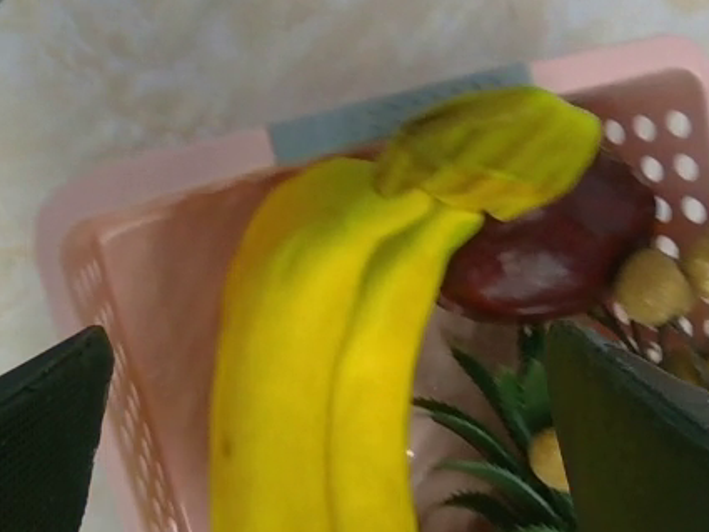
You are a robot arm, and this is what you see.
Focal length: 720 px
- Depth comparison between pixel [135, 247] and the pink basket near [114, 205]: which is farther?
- Between pixel [135, 247] and the pink basket near [114, 205], the more distant from the lens is pixel [135, 247].
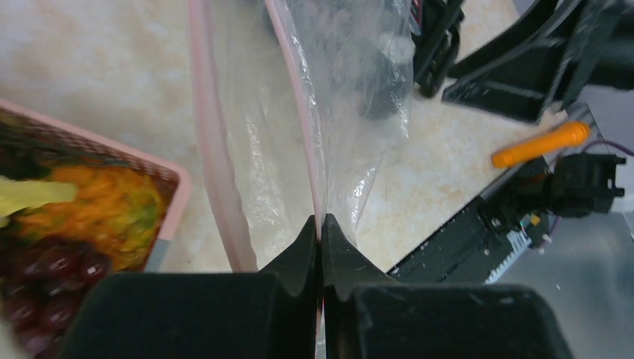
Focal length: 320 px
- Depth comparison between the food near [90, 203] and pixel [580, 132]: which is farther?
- Between the food near [90, 203] and pixel [580, 132], the more distant from the lens is pixel [580, 132].
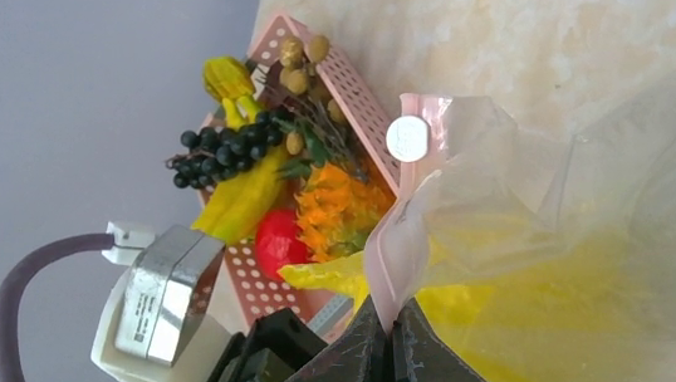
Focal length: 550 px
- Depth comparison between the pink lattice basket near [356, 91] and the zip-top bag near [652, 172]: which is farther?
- Between the pink lattice basket near [356, 91] and the zip-top bag near [652, 172], the more distant from the lens is the pink lattice basket.
